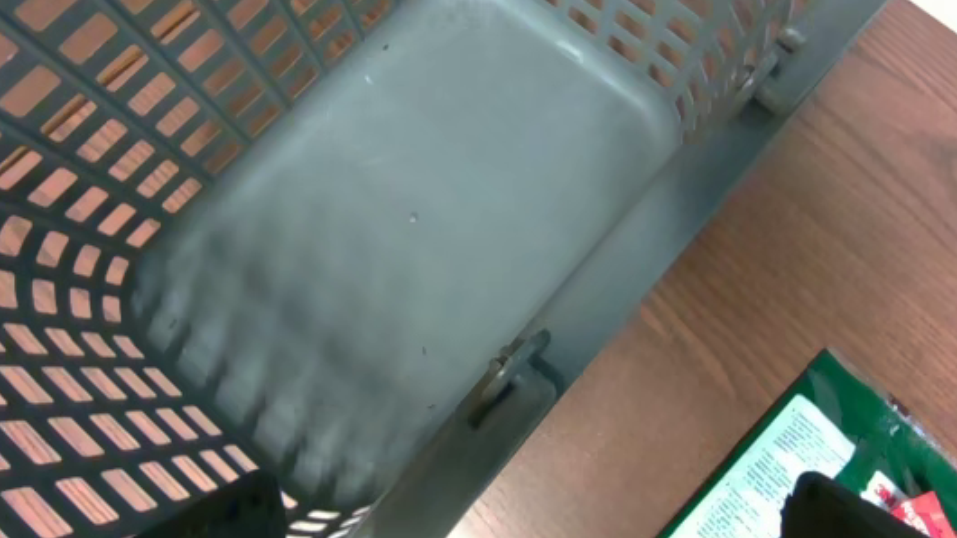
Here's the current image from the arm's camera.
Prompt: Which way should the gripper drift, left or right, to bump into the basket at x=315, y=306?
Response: left

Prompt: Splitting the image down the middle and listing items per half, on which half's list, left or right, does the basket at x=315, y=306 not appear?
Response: right

